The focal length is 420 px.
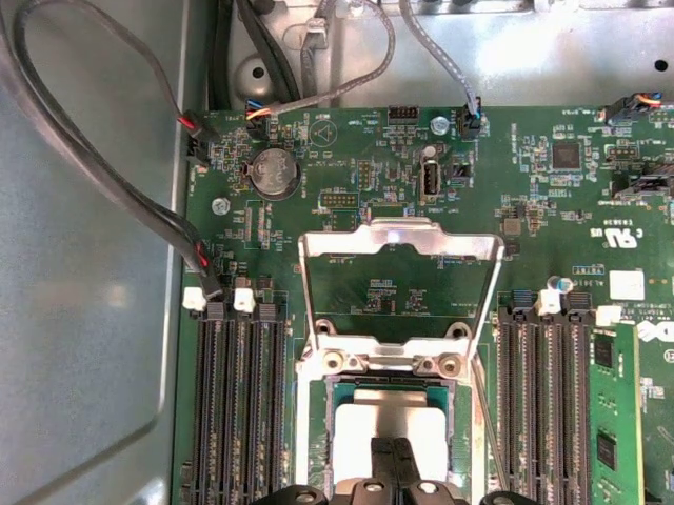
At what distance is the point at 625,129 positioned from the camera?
172mm

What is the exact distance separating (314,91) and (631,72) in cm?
14.5

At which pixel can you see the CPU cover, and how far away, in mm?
(394, 233), 119 mm

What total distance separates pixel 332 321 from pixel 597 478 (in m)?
0.114

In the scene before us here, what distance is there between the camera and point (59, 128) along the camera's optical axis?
0.313ft

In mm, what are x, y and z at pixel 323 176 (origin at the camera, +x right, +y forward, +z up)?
(-6, 181, 35)

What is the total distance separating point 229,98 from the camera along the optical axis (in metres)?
0.204

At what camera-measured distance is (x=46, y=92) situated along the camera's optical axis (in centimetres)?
9.8

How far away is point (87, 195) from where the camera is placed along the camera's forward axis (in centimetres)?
12.6

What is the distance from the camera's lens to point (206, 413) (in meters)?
0.172

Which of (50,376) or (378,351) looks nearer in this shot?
(50,376)

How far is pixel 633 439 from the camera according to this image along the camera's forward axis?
0.134m

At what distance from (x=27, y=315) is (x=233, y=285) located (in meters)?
0.082

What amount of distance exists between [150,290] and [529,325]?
0.149 metres

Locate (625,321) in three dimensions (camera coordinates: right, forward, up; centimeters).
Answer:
(11.5, 16.5, -2.6)

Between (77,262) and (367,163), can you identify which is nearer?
(77,262)

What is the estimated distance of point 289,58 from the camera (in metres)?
0.206
